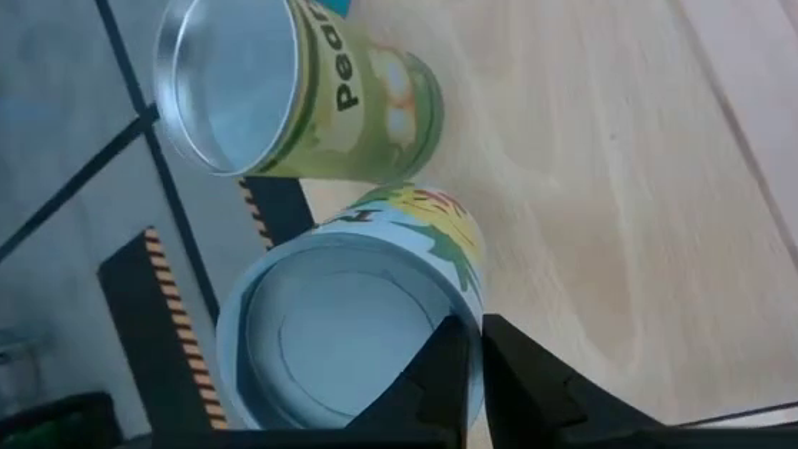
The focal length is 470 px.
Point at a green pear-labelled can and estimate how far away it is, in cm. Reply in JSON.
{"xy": [293, 100], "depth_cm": 13.7}
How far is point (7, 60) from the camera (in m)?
2.378
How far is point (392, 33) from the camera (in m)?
0.228
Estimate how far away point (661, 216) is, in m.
0.183
